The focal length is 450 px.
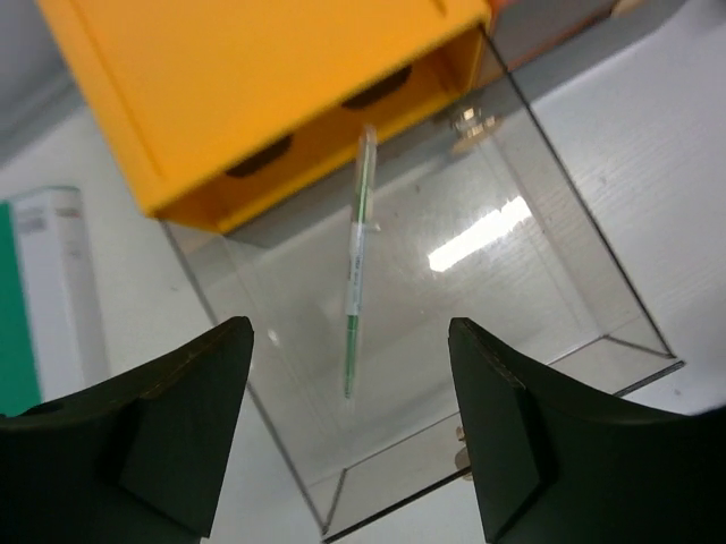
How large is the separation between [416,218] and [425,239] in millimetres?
17

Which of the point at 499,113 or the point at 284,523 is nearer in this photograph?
the point at 499,113

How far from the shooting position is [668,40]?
302 mm

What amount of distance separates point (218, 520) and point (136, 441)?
30.7 centimetres

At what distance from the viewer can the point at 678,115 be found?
30.1 cm

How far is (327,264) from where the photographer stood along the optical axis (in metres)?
0.326

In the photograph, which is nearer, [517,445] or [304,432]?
[517,445]

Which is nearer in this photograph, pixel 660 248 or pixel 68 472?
pixel 68 472

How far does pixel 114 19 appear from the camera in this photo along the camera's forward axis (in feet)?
0.606

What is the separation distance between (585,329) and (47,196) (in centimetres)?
40.8

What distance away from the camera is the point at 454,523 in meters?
0.315

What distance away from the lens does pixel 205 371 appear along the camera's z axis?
0.363 feet

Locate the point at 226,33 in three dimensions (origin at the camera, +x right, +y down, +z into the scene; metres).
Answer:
(-0.057, -0.100, 0.180)

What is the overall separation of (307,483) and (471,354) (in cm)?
25.4

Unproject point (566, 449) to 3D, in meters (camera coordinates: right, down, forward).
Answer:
(0.029, 0.025, 0.063)

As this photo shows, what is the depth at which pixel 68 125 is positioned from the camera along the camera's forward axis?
1.142 ft

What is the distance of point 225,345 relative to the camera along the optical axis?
0.126 metres

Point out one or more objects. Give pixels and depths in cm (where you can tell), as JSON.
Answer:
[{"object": "yellow drawer box", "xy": [250, 79], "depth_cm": 17.8}, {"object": "green pen", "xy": [356, 266]}, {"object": "pulled-out clear drawer", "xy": [545, 272]}]
